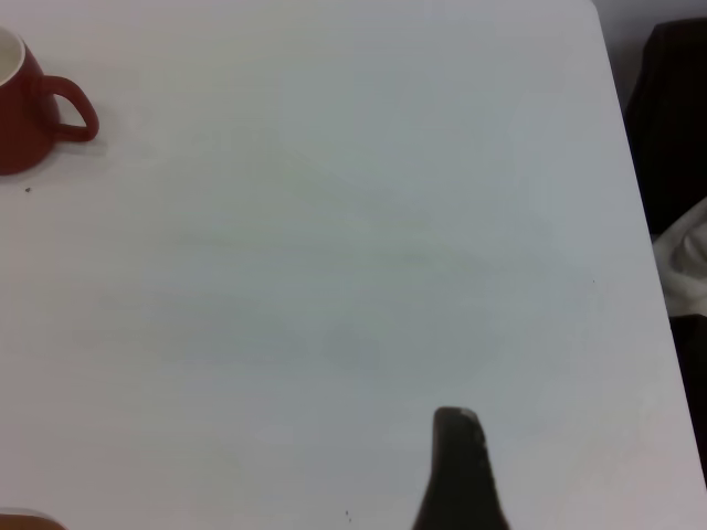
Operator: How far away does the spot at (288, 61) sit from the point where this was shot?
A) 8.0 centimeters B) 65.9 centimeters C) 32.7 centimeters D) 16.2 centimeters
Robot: B
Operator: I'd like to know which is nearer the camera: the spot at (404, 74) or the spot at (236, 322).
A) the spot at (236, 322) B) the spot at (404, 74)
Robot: A
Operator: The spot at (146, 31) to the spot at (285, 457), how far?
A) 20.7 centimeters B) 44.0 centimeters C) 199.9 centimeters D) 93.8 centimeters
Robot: B
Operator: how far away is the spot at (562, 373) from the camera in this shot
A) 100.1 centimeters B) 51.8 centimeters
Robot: B
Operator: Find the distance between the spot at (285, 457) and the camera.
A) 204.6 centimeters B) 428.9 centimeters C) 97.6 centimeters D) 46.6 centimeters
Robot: D
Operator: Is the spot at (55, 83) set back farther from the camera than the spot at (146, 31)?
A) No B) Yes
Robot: A
